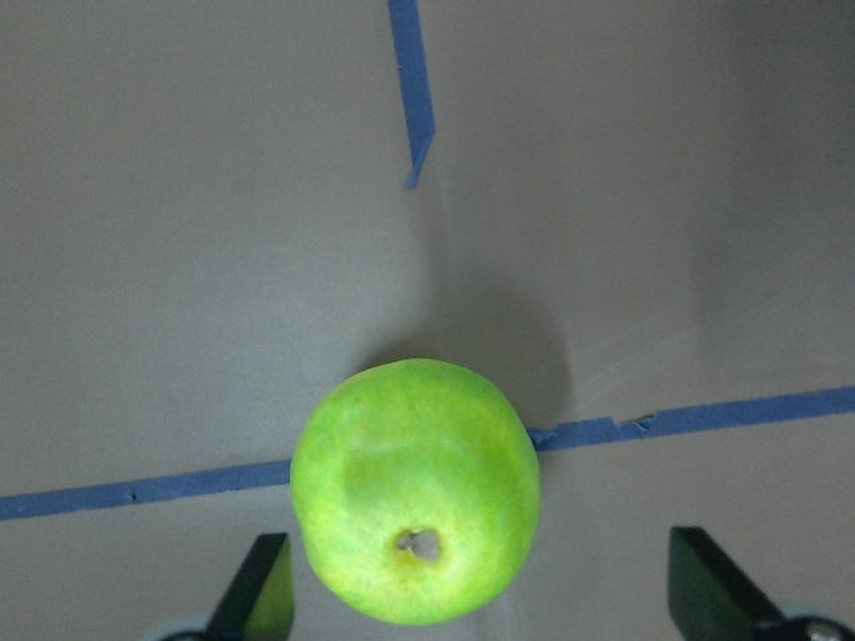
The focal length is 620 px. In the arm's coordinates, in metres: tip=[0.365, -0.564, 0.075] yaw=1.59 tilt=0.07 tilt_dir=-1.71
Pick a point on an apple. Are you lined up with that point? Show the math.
Apple: at (416, 490)
Where the gripper would land: (476, 531)
Gap right in the image ≈ -0.017 m
Gap up in the image ≈ 0.011 m
Image right, in the arm's axes = (cos(yaw), sin(yaw)) = (cos(1.59), sin(1.59)) = (-0.019, 1.000)
Image up, in the arm's axes = (-sin(yaw), cos(yaw)) = (-1.000, -0.019)
Move = gap right × image right + gap up × image up = -0.017 × (-0.019, 1.000) + 0.011 × (-1.000, -0.019) = (-0.011, -0.017) m
Goal = tip + move = (0.365, -0.564) + (-0.011, -0.017) = (0.354, -0.581) m
Length of the move = √((-0.011)² + (-0.017)²) = 0.02025 m
Lined up (within 0.02 m)? 0.02025 ≥ 0.02, so no
